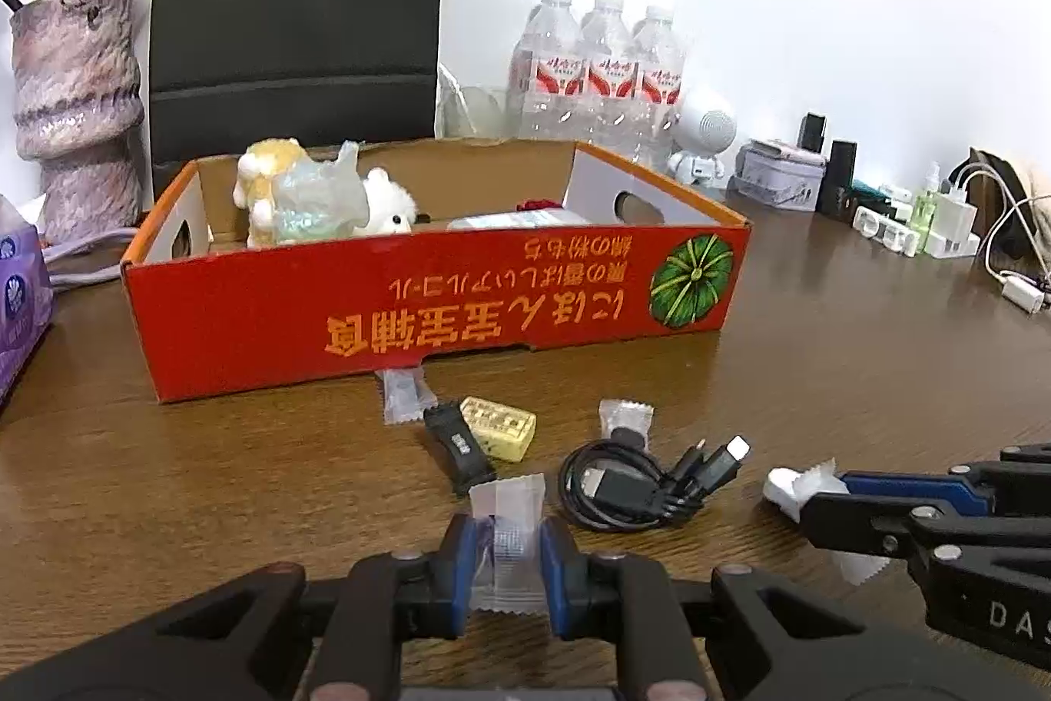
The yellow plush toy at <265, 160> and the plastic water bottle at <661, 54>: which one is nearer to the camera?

The yellow plush toy

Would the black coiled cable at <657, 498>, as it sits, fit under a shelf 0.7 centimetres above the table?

No

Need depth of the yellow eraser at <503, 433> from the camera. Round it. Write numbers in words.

Twenty-three centimetres

